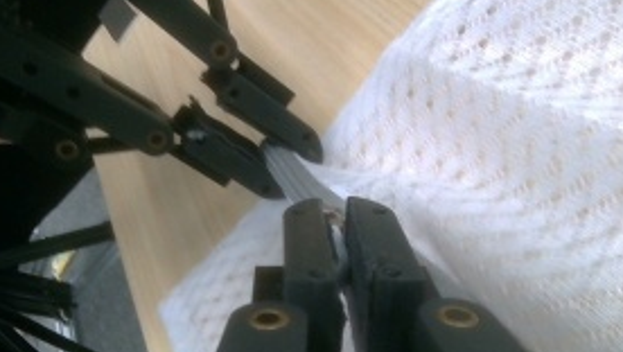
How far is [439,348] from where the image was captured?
2.39 inches

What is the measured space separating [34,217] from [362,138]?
5.153 feet

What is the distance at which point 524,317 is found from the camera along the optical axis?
0.360 ft

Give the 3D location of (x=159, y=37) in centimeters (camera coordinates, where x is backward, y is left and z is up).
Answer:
(-26.4, 8.2, 7.4)

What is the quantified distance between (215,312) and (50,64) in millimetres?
91

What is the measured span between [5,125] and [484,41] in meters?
0.125

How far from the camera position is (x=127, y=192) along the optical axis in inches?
8.92

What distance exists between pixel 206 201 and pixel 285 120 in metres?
0.059

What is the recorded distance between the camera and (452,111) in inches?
5.51

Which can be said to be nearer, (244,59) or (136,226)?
(244,59)

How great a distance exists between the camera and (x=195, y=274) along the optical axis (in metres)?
0.176

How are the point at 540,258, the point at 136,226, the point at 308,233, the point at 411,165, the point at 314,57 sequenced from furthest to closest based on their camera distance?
the point at 136,226
the point at 314,57
the point at 411,165
the point at 540,258
the point at 308,233

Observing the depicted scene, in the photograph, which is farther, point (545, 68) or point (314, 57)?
point (314, 57)

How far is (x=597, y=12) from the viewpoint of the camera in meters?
0.126

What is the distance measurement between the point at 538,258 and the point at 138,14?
260 mm

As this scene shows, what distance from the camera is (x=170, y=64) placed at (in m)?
0.246

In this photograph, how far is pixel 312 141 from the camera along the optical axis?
0.156 metres

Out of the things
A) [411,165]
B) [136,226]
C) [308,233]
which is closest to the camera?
[308,233]

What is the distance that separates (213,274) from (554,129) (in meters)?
0.114

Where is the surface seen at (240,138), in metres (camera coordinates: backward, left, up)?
(-0.155, 0.023, 0.012)

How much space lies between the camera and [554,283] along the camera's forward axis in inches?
4.29

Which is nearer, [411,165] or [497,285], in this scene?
[497,285]

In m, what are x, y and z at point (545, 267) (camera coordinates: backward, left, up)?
(-0.111, -0.052, -0.021)
